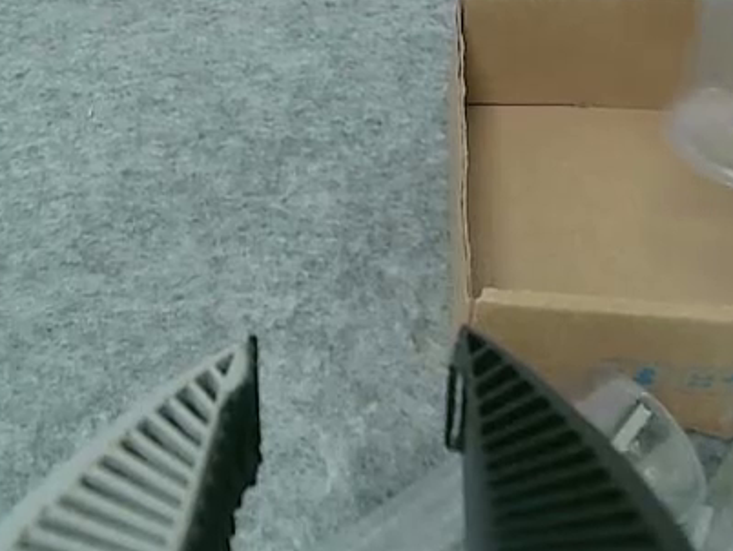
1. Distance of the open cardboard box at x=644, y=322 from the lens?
Its depth is about 233 mm.
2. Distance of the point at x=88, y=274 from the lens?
Its depth is about 336 mm.
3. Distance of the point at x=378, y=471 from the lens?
Its depth is about 275 mm.
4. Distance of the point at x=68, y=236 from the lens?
Its depth is about 351 mm.
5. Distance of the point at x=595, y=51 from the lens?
Its depth is about 369 mm.
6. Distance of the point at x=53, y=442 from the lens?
Its depth is about 282 mm.
